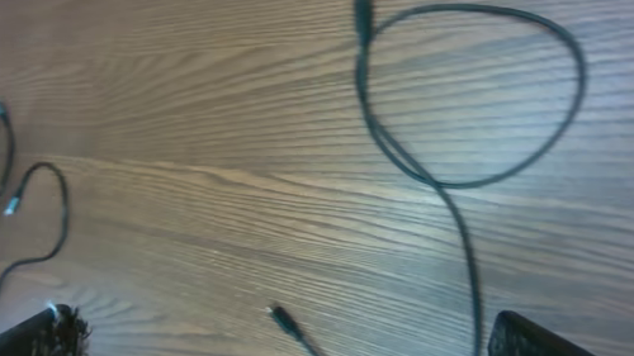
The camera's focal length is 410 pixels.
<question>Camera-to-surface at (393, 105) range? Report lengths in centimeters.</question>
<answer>33.5 centimeters</answer>
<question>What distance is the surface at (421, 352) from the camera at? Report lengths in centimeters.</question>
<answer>32.1 centimeters</answer>
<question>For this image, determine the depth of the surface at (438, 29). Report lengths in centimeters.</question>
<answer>32.3 centimeters</answer>
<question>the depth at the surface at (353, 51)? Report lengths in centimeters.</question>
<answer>35.2 centimeters</answer>
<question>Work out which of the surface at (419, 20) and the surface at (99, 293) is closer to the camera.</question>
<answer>the surface at (419, 20)</answer>
